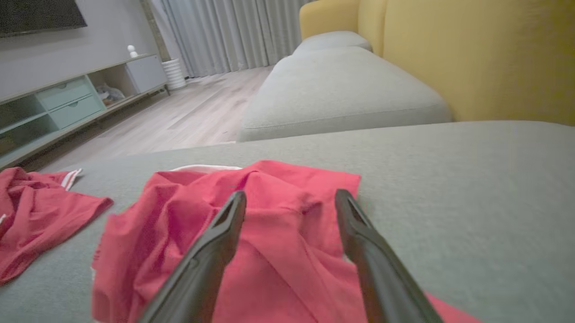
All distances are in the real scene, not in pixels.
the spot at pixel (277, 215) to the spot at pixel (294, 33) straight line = 3.62 m
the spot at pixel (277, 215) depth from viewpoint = 0.13 m
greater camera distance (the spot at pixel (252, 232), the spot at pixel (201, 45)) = The spot at pixel (201, 45)
